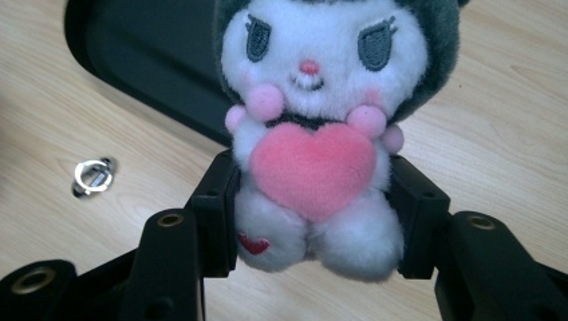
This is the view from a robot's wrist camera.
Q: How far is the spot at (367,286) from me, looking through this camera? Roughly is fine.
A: ~254 mm
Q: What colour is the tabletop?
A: Light wood, pale beige
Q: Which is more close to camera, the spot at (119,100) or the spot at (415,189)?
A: the spot at (415,189)
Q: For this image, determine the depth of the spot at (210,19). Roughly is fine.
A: ~303 mm
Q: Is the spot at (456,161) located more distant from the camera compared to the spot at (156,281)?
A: yes
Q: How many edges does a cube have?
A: 12 edges
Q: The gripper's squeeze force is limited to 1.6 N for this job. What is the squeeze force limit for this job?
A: The squeeze force limit is 1.6 N.
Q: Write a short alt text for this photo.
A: A plush toy with a pink heart held between black gripper jaws above a wooden table.
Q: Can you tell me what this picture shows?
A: A black gripper holds a fluffy white plush character with a dark hood and a pink heart, with a black tray and a small metallic item on the wooden surface behind it.
